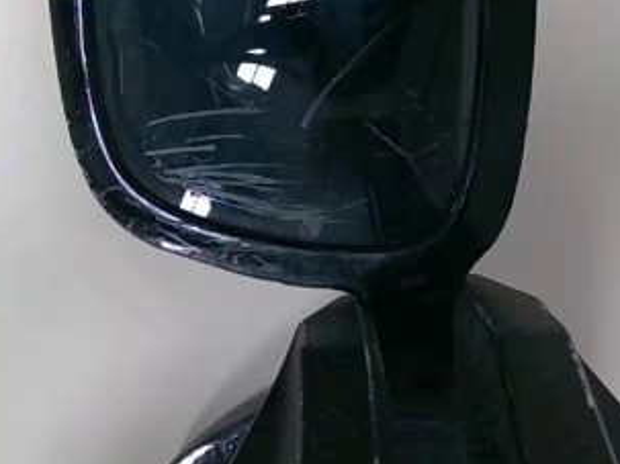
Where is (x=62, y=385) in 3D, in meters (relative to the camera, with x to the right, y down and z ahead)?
(-0.033, 0.021, 0.108)

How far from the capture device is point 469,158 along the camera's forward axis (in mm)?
92

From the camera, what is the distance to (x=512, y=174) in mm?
94

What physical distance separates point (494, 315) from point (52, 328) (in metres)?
0.058

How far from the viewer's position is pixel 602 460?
6.6 centimetres

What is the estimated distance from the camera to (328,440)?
67mm

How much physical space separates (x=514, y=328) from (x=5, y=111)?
0.064m

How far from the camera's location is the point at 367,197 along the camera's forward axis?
0.092 m

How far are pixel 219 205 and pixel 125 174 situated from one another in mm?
11

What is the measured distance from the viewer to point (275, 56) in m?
0.089

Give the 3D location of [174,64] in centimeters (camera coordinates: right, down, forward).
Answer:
(-1.5, -1.8, 8.9)

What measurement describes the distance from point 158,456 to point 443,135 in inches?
2.37

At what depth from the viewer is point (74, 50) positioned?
0.294ft

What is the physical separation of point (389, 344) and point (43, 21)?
55 mm

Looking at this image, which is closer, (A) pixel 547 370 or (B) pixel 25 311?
(A) pixel 547 370

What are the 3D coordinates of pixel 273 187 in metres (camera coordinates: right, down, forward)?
(-0.004, -0.005, 0.092)

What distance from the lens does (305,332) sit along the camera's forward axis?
8.5 centimetres

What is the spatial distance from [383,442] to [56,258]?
2.13 inches

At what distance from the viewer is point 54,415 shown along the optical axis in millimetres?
108

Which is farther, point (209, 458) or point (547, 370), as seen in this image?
point (209, 458)
